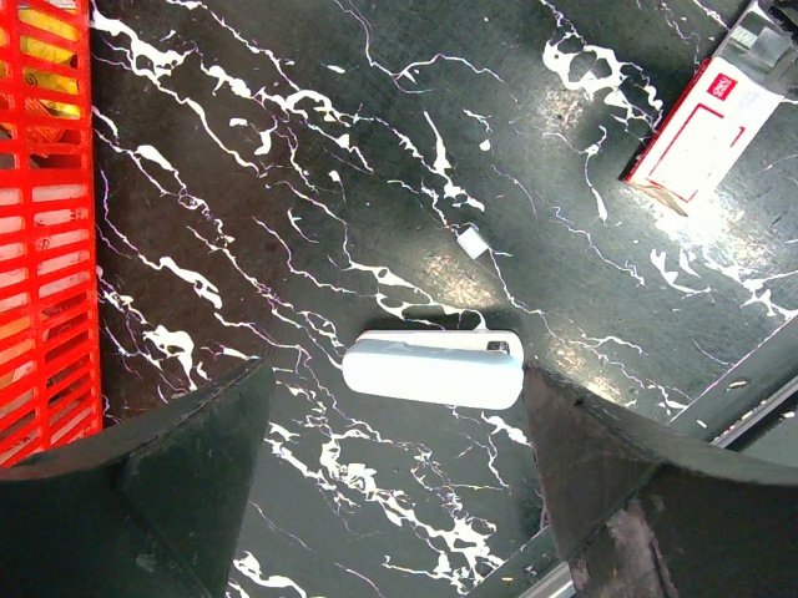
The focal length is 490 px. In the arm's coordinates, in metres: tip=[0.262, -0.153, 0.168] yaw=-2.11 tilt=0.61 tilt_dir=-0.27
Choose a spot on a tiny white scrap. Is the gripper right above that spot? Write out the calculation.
Tiny white scrap: pixel (473, 243)
Spot straight below the gripper: (443, 265)
Offset right in the image ~ 0.017 m
Offset up in the image ~ 0.014 m
Image right, in the arm's axes = (cos(yaw), sin(yaw)) = (cos(-2.11), sin(-2.11)) = (-0.513, -0.858)
Image up, in the arm's axes = (-sin(yaw), cos(yaw)) = (0.858, -0.513)
Move = offset right * image right + offset up * image up = 0.017 * (-0.513, -0.858) + 0.014 * (0.858, -0.513) = (0.003, -0.022) m
Target = tip + move = (0.262, -0.153) + (0.003, -0.022) = (0.265, -0.175) m
Distance to move = sqrt(0.003**2 + (-0.022)**2) = 0.022 m
Lined up (within 0.02 m)? 0.022 >= 0.02, so no
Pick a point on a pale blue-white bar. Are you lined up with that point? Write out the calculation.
Pale blue-white bar: pixel (433, 369)
Spot straight below the gripper: (443, 265)
Offset right in the image ~ 0.001 m
Offset up in the image ~ -0.048 m
Image right, in the arm's axes = (cos(yaw), sin(yaw)) = (cos(-2.11), sin(-2.11)) = (-0.513, -0.858)
Image up, in the arm's axes = (-sin(yaw), cos(yaw)) = (0.858, -0.513)
Move = offset right * image right + offset up * image up = 0.001 * (-0.513, -0.858) + (-0.048) * (0.858, -0.513) = (-0.042, 0.024) m
Target = tip + move = (0.262, -0.153) + (-0.042, 0.024) = (0.220, -0.129) m
Distance to move = sqrt((-0.042)**2 + 0.024**2) = 0.048 m
Lined up (within 0.02 m)? 0.048 >= 0.02, so no
